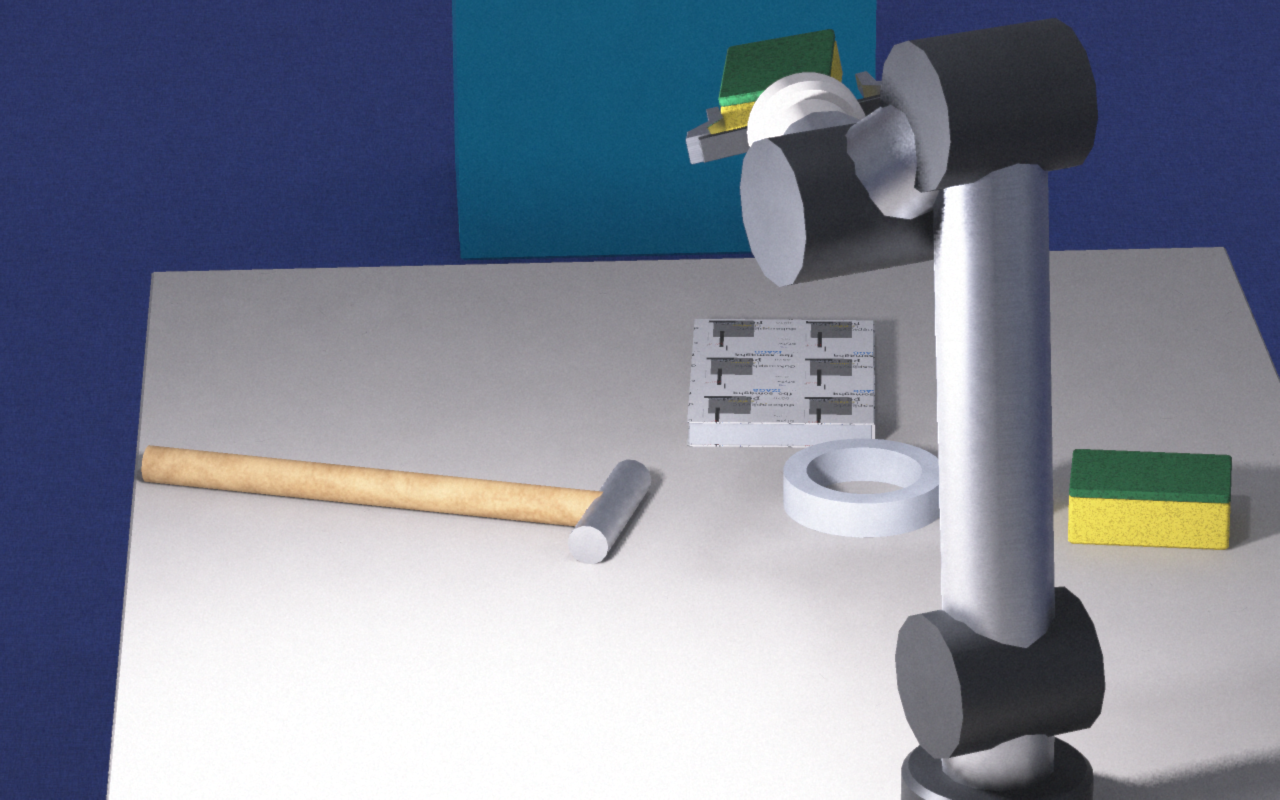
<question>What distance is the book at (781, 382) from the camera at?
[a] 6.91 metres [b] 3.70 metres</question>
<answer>b</answer>
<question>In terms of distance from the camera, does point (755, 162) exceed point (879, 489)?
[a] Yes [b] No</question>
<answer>b</answer>
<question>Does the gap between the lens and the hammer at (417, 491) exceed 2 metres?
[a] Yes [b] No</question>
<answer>a</answer>
